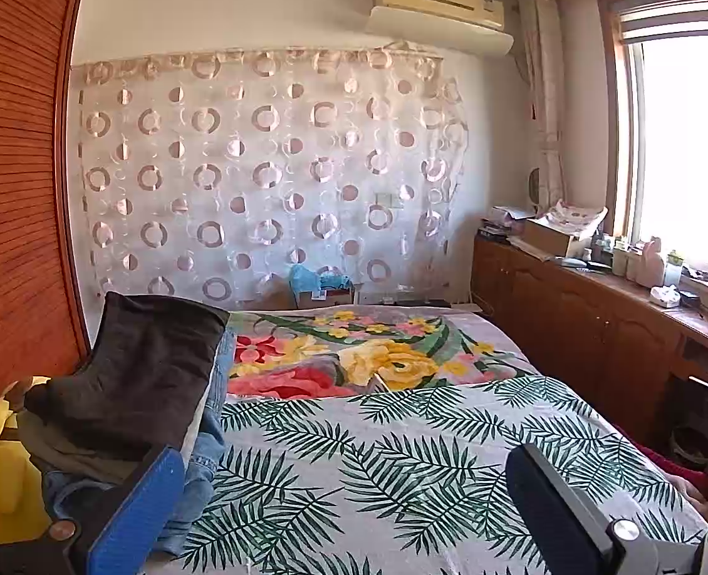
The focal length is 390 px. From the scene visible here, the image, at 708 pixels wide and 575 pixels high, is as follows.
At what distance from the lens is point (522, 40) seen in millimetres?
1779

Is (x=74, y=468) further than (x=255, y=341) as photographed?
No

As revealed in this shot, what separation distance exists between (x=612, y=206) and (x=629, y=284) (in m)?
0.458

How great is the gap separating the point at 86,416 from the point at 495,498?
367 millimetres

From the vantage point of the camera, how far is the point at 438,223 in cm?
210.2

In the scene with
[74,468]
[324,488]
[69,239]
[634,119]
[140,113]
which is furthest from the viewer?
[140,113]

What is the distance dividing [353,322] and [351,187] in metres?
0.886

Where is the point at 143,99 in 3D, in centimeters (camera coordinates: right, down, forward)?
(-104.5, -100.3, 160.8)

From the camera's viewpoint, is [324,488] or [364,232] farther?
[364,232]

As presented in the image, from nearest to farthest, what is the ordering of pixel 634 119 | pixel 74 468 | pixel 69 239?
pixel 74 468
pixel 69 239
pixel 634 119

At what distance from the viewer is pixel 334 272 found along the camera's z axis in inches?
81.50

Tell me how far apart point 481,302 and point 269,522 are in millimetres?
2032

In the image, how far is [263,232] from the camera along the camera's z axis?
1945 millimetres

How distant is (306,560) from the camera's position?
0.813 ft

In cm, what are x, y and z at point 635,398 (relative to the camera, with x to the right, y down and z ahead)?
(104.9, 36.5, 112.1)

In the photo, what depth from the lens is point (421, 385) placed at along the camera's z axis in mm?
983

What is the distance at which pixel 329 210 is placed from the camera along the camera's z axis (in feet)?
6.541

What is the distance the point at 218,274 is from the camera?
194.6cm

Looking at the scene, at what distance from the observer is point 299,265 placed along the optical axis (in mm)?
2031

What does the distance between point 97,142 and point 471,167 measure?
2.025 metres

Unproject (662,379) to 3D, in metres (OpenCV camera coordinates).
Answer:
(1.082, 0.273, 1.010)

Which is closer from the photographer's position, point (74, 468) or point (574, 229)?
point (74, 468)

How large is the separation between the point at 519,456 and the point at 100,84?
2.284 m
